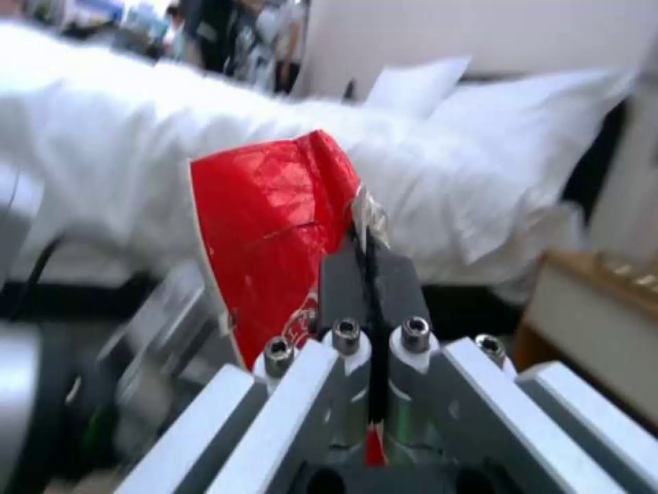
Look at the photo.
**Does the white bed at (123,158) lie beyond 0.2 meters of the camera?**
Yes.

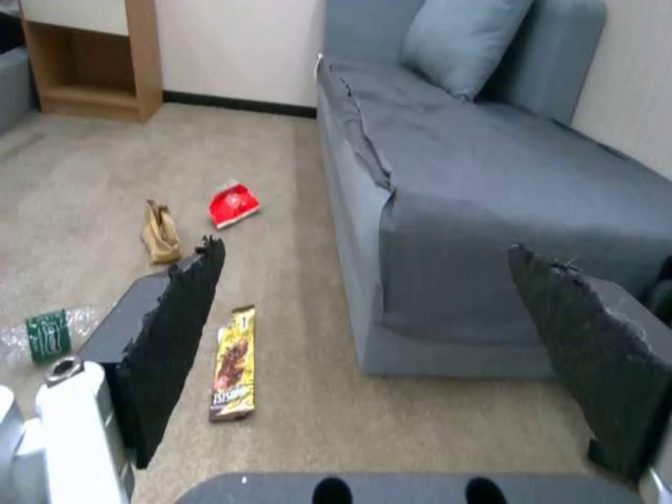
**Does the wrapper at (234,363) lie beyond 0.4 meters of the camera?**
Yes.

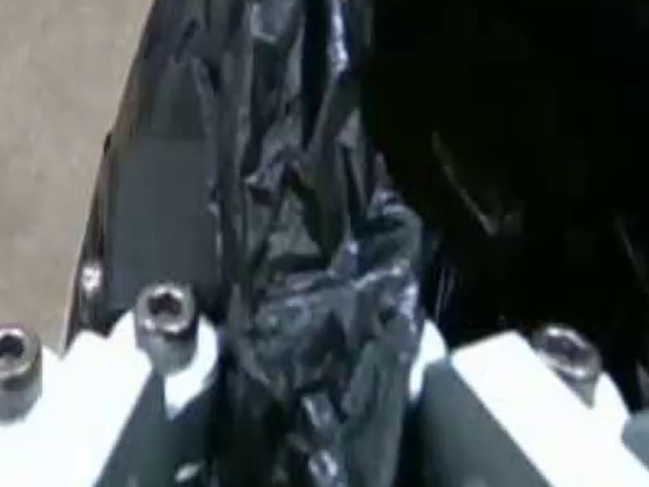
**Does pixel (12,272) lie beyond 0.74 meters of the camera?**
No.

